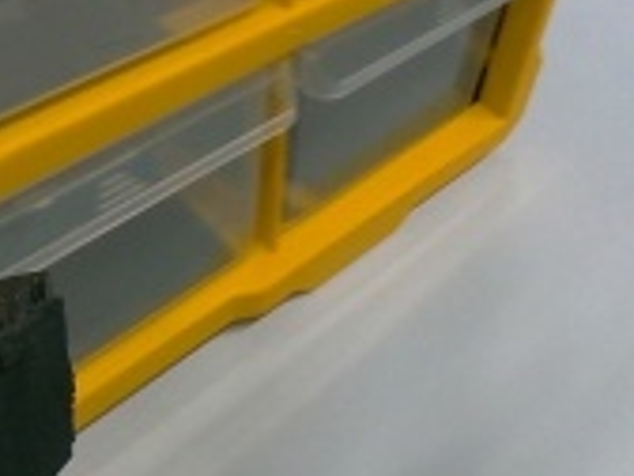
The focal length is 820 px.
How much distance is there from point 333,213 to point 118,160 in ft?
0.377

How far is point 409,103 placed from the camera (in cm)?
29.5

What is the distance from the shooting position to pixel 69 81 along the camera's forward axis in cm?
17.8

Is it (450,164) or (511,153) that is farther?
(511,153)

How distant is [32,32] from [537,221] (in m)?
0.225

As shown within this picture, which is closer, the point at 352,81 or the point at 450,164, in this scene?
the point at 352,81

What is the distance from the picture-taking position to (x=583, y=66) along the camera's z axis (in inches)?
15.89

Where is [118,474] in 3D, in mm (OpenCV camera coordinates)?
(-59, 71, 247)

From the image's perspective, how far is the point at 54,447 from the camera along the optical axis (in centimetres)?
8.8

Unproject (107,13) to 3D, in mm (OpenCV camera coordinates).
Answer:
(-43, -46, 175)

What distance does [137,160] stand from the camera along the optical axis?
19.4cm

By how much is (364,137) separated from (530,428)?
114mm

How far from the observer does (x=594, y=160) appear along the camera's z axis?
36.0 centimetres

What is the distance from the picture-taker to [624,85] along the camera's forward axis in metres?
0.398

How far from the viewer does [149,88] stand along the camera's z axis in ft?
0.616

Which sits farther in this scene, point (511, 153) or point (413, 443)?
point (511, 153)

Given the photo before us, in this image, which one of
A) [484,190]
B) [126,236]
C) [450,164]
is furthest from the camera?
[484,190]

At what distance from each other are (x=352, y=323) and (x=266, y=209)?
5.6 centimetres

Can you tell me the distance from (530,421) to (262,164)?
125 millimetres

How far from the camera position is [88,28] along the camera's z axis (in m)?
0.173

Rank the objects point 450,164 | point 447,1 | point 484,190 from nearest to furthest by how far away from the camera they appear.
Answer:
point 447,1, point 450,164, point 484,190

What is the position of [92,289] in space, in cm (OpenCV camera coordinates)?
(-6.0, 1.4, 22.4)
